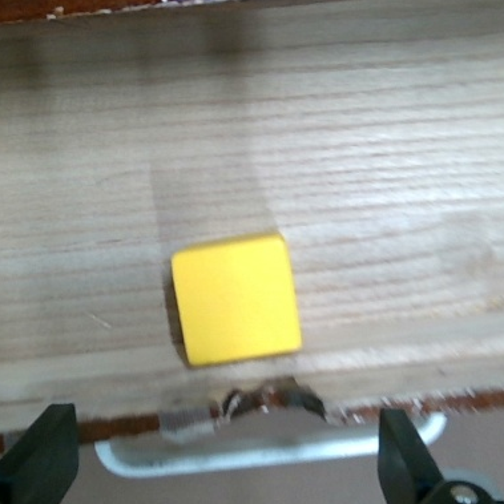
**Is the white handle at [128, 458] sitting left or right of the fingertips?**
left

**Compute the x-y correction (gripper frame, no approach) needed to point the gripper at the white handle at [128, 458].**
left by 5.2 cm / down by 5.1 cm

